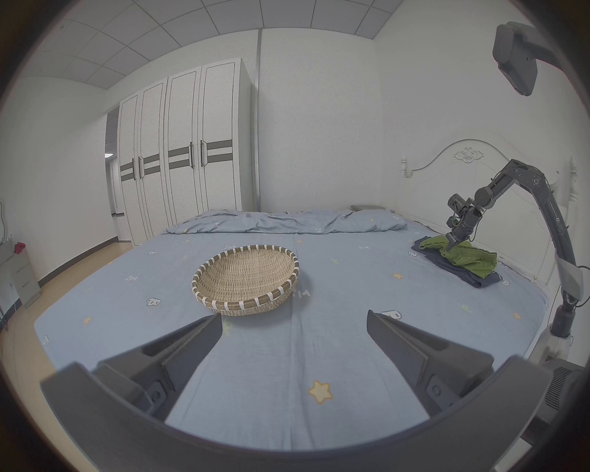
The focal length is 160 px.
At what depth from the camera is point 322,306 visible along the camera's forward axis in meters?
0.362

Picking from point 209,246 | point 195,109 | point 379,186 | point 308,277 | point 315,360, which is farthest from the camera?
point 379,186

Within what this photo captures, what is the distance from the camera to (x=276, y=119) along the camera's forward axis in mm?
1571

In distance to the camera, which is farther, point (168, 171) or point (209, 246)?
point (168, 171)

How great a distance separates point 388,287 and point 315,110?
1971 millimetres

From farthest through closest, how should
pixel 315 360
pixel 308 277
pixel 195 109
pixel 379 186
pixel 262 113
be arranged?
pixel 379 186 → pixel 262 113 → pixel 195 109 → pixel 308 277 → pixel 315 360

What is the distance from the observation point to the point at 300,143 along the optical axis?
1.680m

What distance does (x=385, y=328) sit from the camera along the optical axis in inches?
2.81

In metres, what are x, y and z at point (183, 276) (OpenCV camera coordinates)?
(-0.374, 0.135, 0.464)

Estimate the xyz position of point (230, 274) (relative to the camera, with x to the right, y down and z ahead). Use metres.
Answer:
(-0.198, 0.119, 0.471)

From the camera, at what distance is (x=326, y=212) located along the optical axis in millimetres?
1095

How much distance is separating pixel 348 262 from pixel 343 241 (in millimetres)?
216

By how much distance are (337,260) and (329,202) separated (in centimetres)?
145.3

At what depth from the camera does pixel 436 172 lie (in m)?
0.895

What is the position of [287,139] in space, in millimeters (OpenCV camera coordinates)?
(-82, -1110, 1660)

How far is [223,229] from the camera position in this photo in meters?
0.902

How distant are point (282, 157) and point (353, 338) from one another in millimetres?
1849

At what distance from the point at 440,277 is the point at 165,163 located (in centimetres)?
208.9

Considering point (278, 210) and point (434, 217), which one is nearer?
point (434, 217)

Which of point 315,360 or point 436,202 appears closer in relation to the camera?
point 315,360

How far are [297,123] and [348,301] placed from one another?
1910mm

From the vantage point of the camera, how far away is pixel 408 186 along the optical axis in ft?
4.073

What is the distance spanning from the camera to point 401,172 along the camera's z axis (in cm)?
130.7
